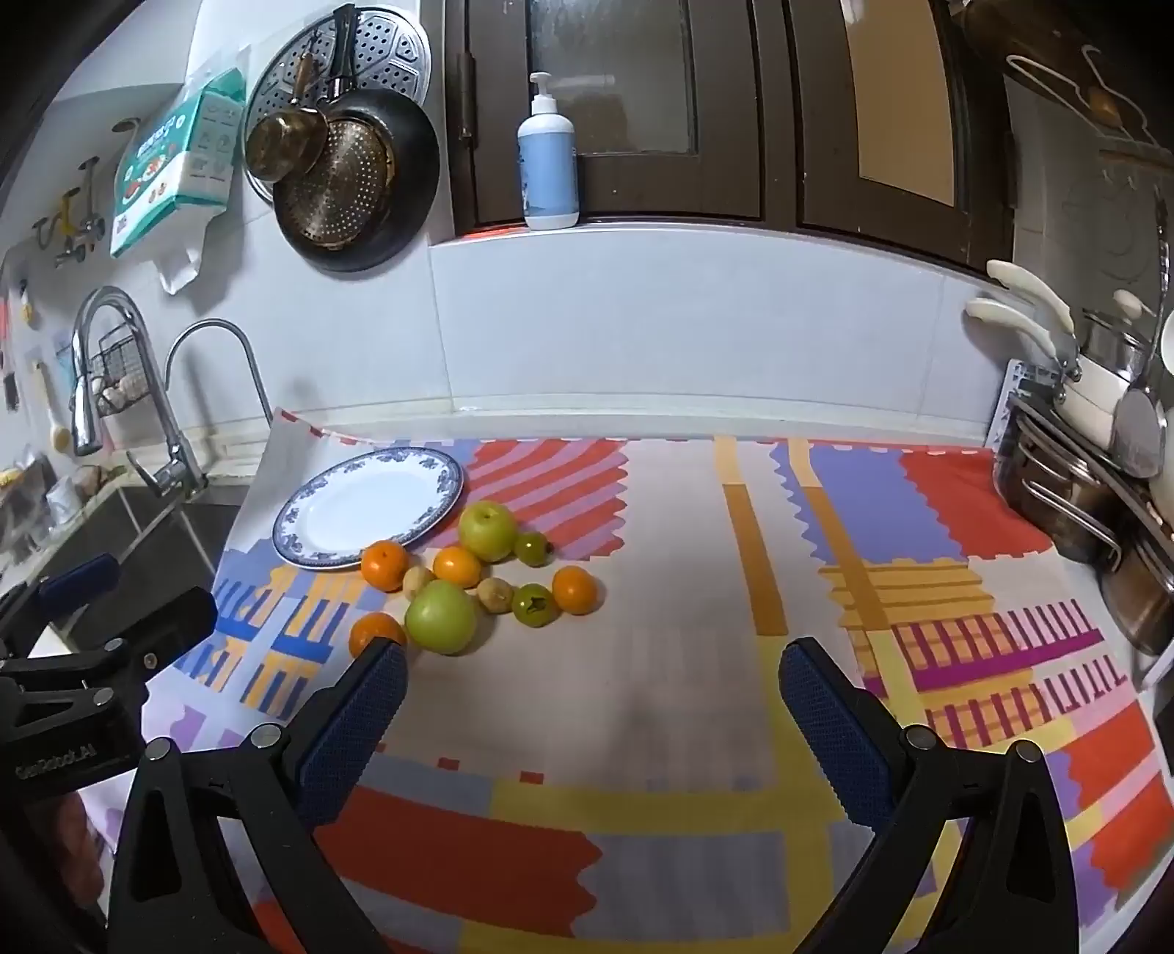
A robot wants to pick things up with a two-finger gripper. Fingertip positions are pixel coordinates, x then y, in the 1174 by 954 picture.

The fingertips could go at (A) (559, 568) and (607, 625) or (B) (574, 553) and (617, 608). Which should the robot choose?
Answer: A

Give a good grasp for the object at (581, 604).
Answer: [[545, 580], [564, 628]]

